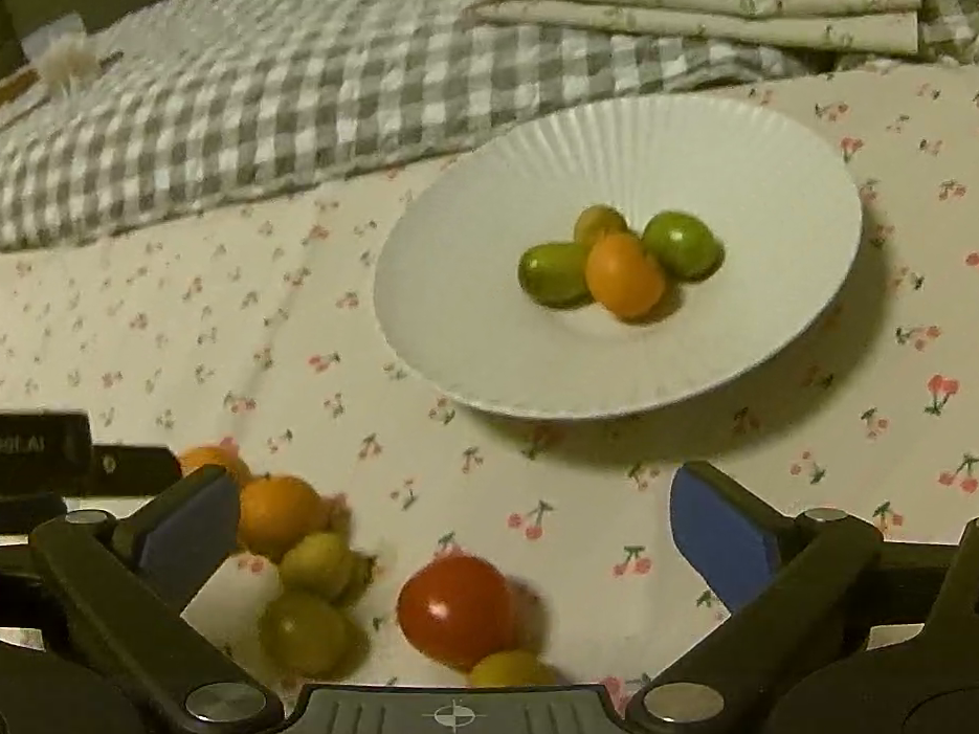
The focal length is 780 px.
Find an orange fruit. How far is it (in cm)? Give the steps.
Location: (621, 273)
Edge pixels: (595, 240), (649, 312)
Apparent size = √((649 − 595)² + (312 − 240)²) = 90 px
Real size ≈ 3.8 cm
Depth = focal length × real size ÷ apparent size = 780 × 3.8 ÷ 90 = 32.9 cm
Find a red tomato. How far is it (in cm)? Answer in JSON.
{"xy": [458, 604], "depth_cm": 22.4}
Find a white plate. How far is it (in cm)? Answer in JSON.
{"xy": [726, 160], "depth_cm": 35.6}
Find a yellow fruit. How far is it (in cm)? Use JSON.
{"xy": [516, 665], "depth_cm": 20.9}
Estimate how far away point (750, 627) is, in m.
0.067
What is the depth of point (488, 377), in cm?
29.7
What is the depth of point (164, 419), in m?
0.385
